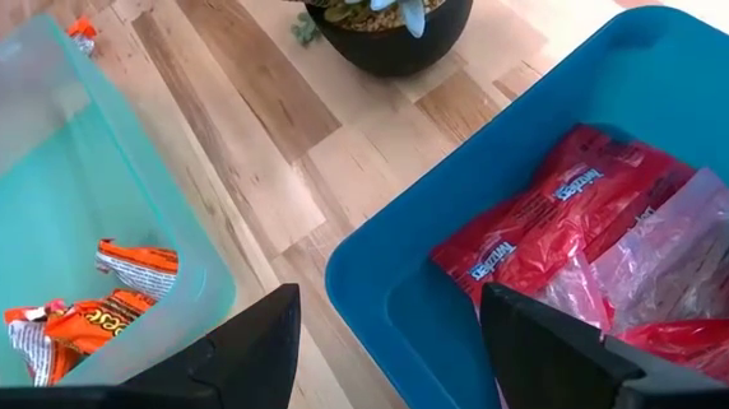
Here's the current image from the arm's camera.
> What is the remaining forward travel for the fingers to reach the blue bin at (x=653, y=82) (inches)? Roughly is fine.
Around 4 in to go.
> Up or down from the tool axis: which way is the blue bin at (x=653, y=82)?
It's up.
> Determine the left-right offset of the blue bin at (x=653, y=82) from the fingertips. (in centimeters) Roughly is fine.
Around 12 cm to the right.
